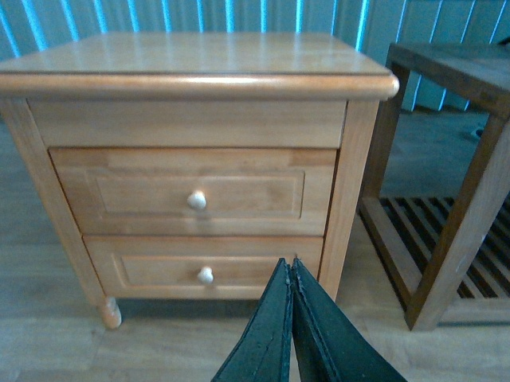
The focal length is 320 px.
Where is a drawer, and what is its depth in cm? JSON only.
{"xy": [123, 191], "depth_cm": 43.3}
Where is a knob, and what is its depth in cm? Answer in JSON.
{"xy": [205, 278], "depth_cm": 50.8}
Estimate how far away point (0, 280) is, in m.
0.739
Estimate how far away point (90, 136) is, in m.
0.384
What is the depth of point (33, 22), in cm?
132.4
